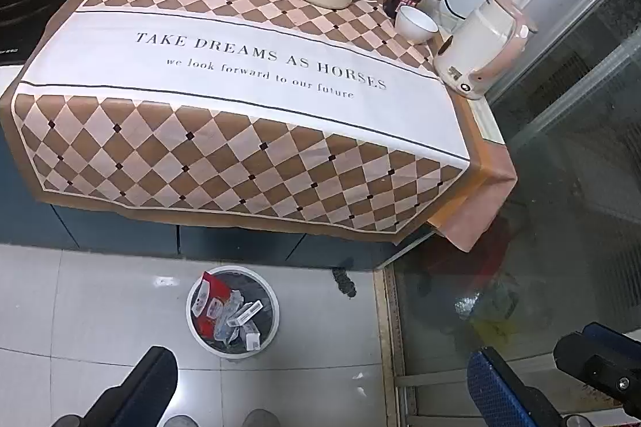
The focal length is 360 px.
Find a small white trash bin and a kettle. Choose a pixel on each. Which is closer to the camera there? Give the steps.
Small white trash bin: pixel (272, 316), depth ≈ 89.4 cm
Kettle: pixel (481, 54), depth ≈ 60.9 cm
Depths: 60.9 < 89.4
Closer: kettle
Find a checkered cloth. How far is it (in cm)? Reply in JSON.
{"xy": [260, 109], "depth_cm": 48.9}
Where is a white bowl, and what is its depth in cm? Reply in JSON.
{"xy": [415, 23], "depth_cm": 69.5}
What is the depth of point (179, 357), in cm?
94.8
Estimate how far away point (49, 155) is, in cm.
46.5
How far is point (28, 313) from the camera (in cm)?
80.4
